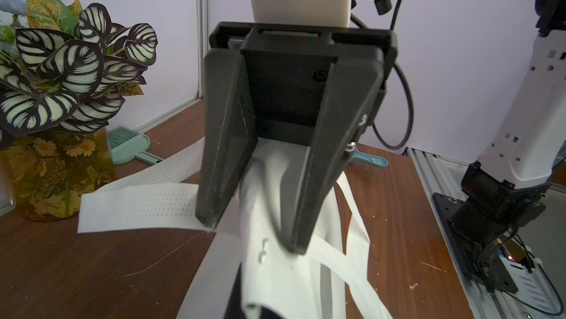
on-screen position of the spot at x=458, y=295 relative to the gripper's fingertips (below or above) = below
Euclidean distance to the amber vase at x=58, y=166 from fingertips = 35.9 cm
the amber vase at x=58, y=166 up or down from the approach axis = down
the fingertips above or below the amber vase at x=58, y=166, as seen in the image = below
